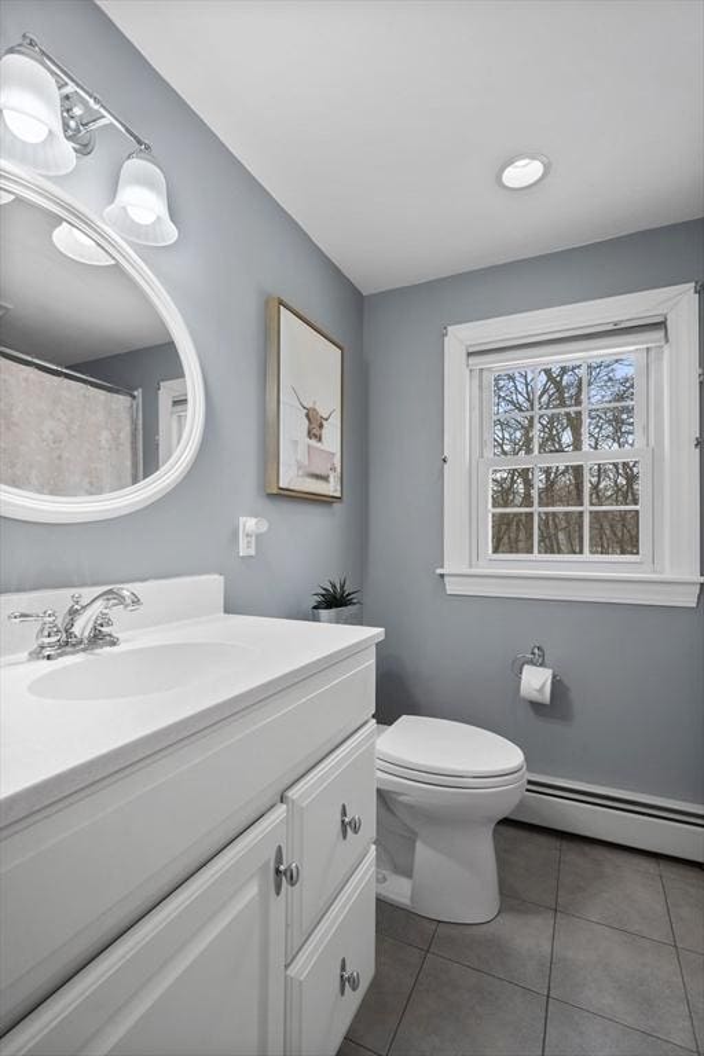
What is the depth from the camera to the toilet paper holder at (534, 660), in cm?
207.4
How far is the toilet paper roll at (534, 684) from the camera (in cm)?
195.5
